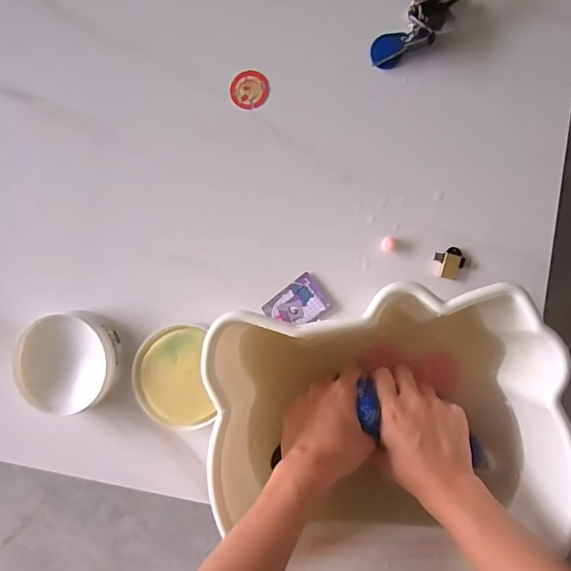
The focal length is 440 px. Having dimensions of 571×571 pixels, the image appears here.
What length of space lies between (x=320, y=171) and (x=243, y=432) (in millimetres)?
261

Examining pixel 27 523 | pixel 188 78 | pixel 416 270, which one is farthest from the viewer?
pixel 27 523

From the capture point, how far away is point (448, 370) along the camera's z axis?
403mm

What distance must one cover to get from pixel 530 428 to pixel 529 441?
0.53 inches

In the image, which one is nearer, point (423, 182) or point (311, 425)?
point (311, 425)

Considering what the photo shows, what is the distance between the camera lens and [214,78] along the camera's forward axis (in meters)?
0.469

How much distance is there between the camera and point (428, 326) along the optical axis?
0.408 meters

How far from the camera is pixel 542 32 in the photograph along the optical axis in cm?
41.0

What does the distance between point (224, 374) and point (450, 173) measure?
0.283 meters

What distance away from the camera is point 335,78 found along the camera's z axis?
438 mm

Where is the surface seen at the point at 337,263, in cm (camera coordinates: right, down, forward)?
(5.2, -2.2, 44.1)

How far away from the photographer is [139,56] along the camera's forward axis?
1.594 ft

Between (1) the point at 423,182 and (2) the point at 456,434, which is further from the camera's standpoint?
(1) the point at 423,182

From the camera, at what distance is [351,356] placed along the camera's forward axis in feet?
1.318

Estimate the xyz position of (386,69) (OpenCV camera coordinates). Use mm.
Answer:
(99, -212, 433)

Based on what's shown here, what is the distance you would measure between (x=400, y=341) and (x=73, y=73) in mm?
443

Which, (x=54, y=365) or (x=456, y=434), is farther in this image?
(x=54, y=365)

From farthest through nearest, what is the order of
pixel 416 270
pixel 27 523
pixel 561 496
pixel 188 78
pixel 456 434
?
pixel 27 523, pixel 188 78, pixel 416 270, pixel 456 434, pixel 561 496

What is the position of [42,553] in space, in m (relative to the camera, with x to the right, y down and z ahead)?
(-0.517, 0.571, 0.938)

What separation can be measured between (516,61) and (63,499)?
107.3cm

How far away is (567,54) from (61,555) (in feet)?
3.937

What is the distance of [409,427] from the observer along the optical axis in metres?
0.360

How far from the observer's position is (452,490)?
0.325 metres
